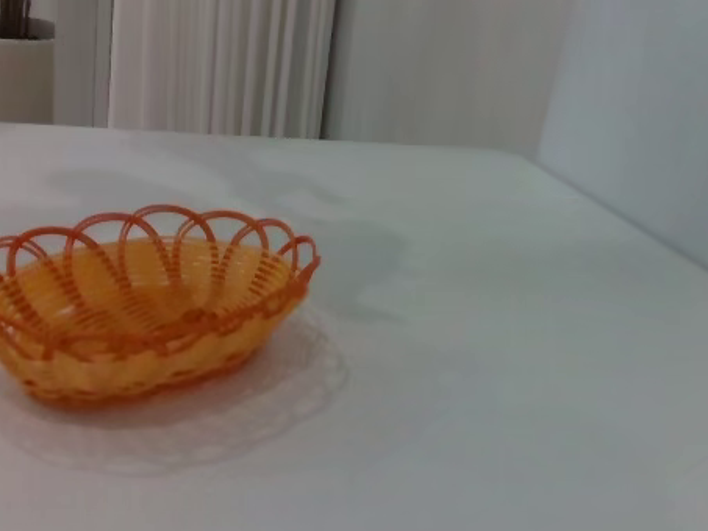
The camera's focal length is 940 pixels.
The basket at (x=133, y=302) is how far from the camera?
47.5cm
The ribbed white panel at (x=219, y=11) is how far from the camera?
169.8cm
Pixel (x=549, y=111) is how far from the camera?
88.0cm
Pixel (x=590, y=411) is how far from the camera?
45.0cm
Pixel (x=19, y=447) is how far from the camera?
36.5cm
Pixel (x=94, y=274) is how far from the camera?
46.7cm
